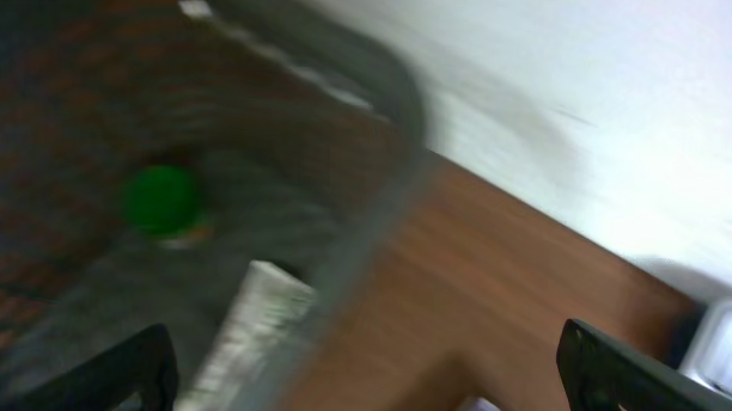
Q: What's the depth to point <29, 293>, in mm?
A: 387 mm
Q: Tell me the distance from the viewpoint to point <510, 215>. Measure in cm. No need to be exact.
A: 52 cm
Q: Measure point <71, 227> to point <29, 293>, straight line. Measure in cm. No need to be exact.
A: 8 cm
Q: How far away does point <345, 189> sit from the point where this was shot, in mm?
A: 493 mm
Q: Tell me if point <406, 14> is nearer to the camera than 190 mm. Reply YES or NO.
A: NO
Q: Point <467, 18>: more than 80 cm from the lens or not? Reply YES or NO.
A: NO
